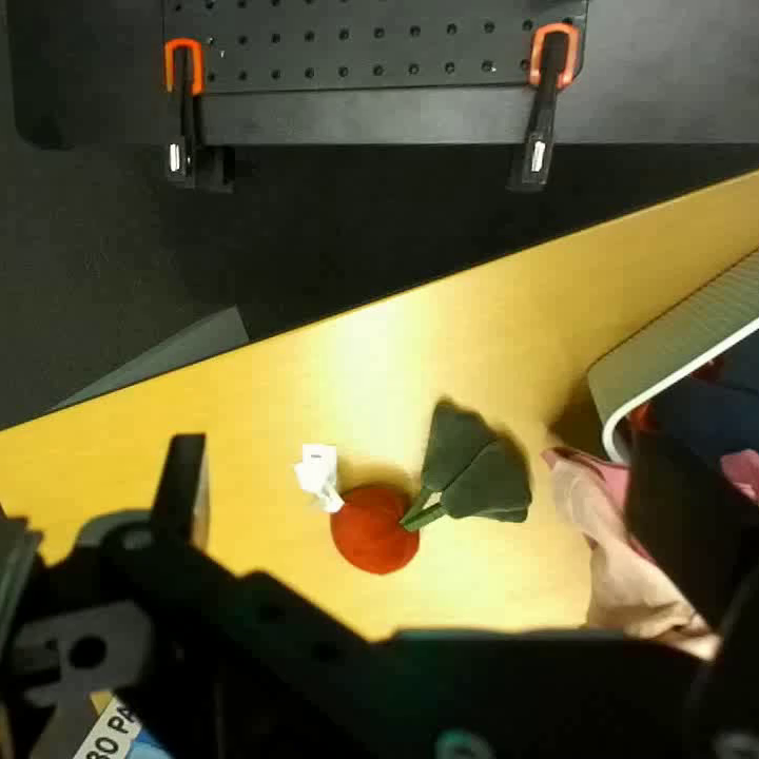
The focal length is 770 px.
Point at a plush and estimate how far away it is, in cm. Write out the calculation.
Pixel: (375, 532)
Opposite edges: (365, 483), (383, 574)
Size in pixels = √((383 - 365)² + (574 - 483)²) = 93 px
Actual size ≈ 8.6 cm
Depth = focal length · actual size / size in pixels = 770 · 8.6 / 93 = 71.2 cm
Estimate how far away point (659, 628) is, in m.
0.48
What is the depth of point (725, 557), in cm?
12.2
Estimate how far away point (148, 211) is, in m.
1.51
